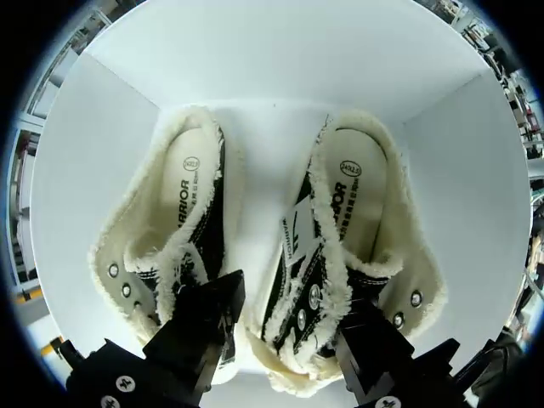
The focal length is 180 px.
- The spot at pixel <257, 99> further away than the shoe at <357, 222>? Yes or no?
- Yes.
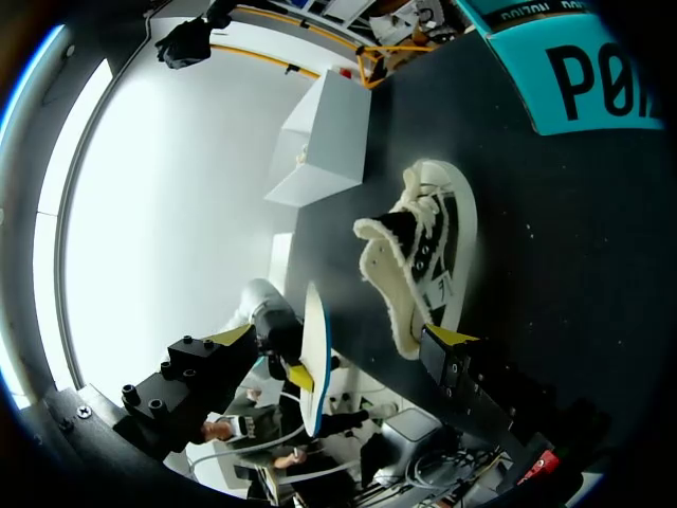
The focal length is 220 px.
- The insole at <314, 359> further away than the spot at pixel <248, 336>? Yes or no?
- Yes.
